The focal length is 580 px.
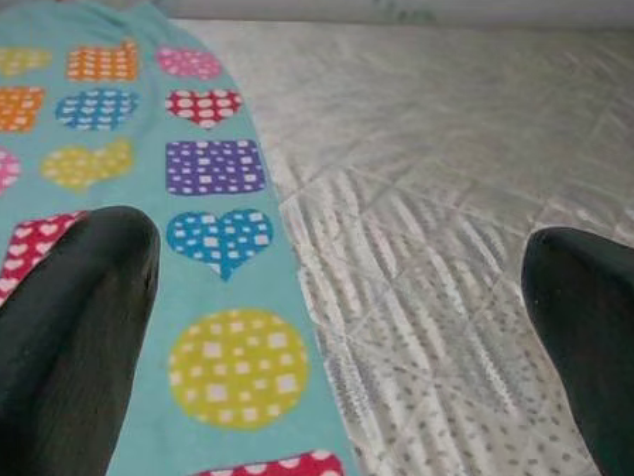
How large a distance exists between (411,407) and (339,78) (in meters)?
0.723

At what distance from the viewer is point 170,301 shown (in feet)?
1.976

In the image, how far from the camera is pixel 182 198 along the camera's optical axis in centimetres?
73.9

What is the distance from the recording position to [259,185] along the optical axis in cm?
77.9

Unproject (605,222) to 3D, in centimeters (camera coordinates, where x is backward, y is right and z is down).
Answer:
(-80.5, 40.1, -2.2)

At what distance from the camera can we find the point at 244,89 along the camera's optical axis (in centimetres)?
100.6

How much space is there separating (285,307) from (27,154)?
43.8cm

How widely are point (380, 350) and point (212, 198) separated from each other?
306mm

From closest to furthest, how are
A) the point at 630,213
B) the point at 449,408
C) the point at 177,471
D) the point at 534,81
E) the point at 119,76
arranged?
the point at 177,471
the point at 449,408
the point at 630,213
the point at 119,76
the point at 534,81

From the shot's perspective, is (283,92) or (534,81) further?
(534,81)

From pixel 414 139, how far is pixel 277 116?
0.228 metres

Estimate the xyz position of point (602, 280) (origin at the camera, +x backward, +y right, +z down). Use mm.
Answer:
(-81, 40, 6)

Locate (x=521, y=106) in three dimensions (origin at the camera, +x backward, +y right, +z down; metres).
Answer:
(-1.084, 0.388, -0.250)

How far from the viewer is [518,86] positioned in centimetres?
115.8

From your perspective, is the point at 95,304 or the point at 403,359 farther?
the point at 403,359

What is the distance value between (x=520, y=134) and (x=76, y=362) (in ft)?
3.339

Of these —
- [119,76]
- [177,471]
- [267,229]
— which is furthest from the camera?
[119,76]

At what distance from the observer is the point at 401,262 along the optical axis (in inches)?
27.22

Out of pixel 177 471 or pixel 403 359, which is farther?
pixel 403 359

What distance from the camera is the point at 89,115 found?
0.864 metres

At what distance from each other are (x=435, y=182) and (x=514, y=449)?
16.43 inches

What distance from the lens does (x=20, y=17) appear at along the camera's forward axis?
1.089m

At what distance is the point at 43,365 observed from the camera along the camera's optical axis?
61 mm
